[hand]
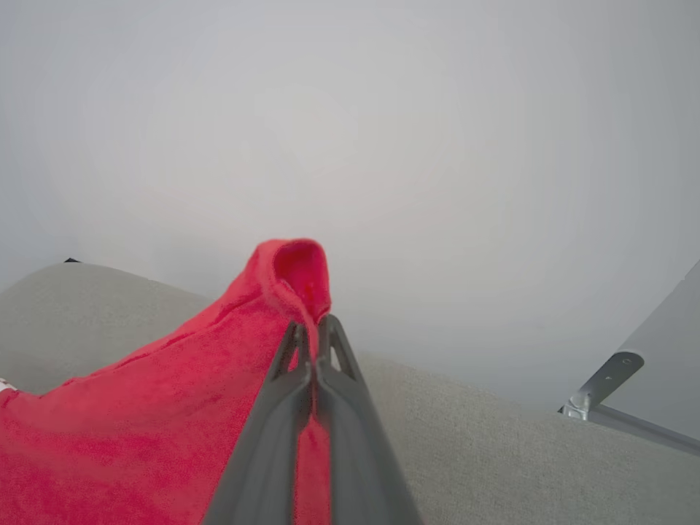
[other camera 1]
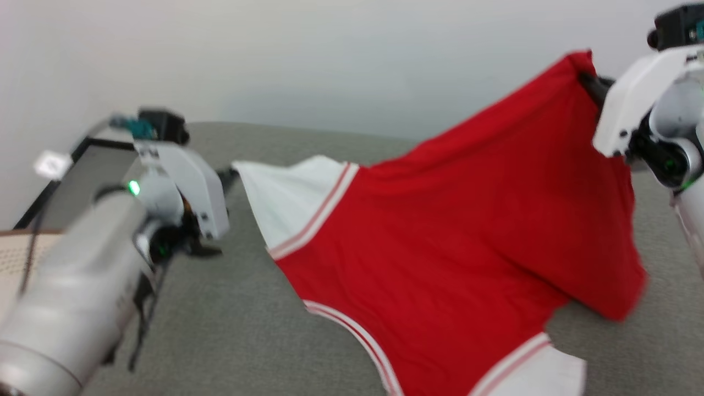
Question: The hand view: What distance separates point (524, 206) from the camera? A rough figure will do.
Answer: Roughly 46 centimetres.

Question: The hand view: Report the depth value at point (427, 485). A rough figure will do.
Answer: Roughly 32 centimetres.

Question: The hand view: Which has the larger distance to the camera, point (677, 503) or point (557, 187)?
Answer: Point (557, 187).

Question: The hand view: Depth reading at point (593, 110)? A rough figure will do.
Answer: Roughly 38 centimetres.

